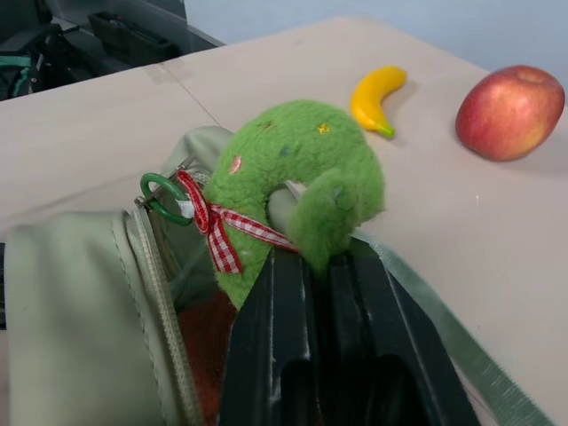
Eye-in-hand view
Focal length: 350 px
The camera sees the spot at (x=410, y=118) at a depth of 41.1 cm.
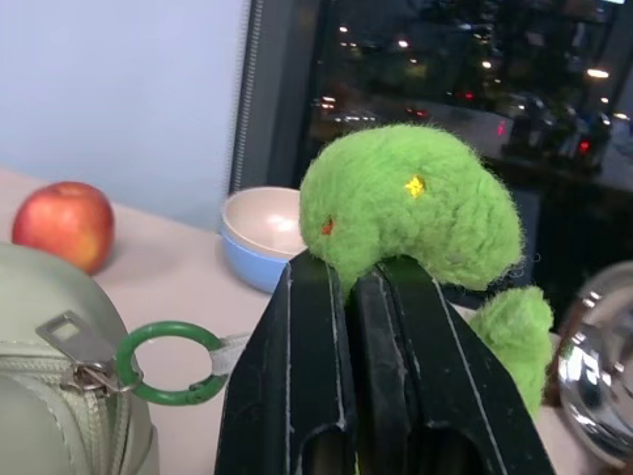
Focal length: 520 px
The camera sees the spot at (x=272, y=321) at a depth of 7.3 cm.
